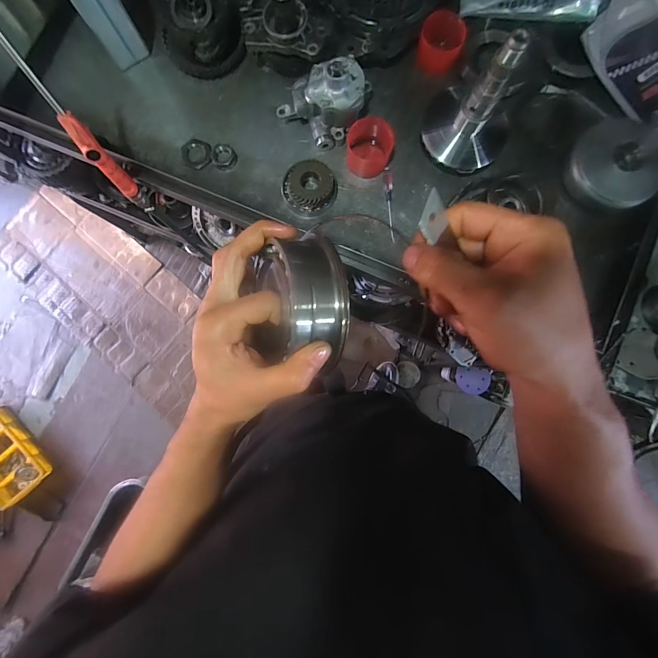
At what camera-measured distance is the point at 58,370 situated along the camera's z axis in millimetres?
1351

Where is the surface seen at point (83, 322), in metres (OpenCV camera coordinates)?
(-0.960, -0.024, 1.338)

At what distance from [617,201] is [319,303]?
1.767 feet

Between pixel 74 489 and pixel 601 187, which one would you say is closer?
pixel 601 187

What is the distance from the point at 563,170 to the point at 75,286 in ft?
5.32

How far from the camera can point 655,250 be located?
1.841 ft

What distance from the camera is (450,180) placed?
53.6 centimetres

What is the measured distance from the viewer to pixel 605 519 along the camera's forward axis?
24.7 centimetres

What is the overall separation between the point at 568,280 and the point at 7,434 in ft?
5.91

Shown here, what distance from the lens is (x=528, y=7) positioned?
0.50m

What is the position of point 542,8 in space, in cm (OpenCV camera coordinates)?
(31.0, -46.5, 49.7)

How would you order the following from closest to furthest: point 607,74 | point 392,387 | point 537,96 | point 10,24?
point 10,24
point 607,74
point 537,96
point 392,387

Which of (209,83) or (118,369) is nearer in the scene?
(209,83)

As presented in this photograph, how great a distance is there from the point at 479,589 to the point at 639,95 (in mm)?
708

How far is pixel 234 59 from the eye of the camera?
0.54 metres

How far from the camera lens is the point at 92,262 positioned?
1.38 metres

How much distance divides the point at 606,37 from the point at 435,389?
40.45 inches

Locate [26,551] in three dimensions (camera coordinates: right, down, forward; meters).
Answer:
(-1.194, 0.879, 1.349)

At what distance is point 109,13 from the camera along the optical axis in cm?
46.4

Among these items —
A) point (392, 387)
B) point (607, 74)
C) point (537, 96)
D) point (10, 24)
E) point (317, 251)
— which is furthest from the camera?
point (392, 387)

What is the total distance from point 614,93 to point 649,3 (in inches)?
4.38

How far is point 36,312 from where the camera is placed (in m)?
1.34

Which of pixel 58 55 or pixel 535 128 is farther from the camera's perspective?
pixel 535 128
